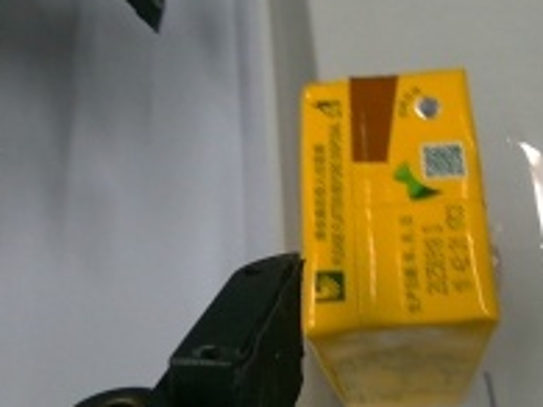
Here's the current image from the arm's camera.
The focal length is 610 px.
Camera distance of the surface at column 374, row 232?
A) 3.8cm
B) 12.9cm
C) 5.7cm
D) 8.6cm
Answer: B)
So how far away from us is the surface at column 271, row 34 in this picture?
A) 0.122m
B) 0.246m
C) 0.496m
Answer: B)
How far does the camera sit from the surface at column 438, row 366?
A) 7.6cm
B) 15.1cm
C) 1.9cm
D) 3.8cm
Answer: B)
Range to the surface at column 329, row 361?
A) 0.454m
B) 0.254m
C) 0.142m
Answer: C)
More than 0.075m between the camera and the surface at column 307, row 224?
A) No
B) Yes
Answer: B)
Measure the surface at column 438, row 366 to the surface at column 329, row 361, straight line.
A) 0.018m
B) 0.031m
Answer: B)
